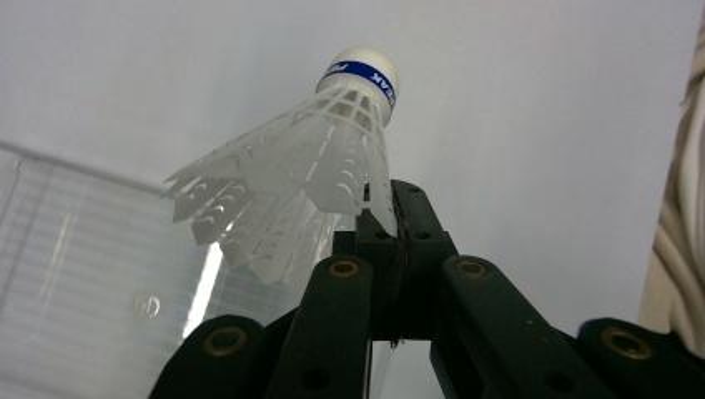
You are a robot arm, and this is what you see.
Q: between the spot at pixel (168, 210) and the spot at pixel (374, 266) which is further from camera
A: The spot at pixel (168, 210)
Q: What is the distance between the camera and the spot at pixel (404, 251)?
A: Approx. 0.085m
Q: The tray seen at (82, 250) is how far from the camera?
A: Approx. 0.247m
Q: Is it more than 0.1m from the camera to the spot at pixel (409, 373)?
A: Yes
Q: What is the depth value of the spot at pixel (236, 47)?
A: Approx. 0.259m
Q: What's the length of the vector from the tray seen at (82, 250) to the spot at pixel (82, 213)?
A: Approx. 0.025m
Q: Distance from the spot at pixel (374, 266) to the spot at pixel (526, 281)?
A: Approx. 0.194m
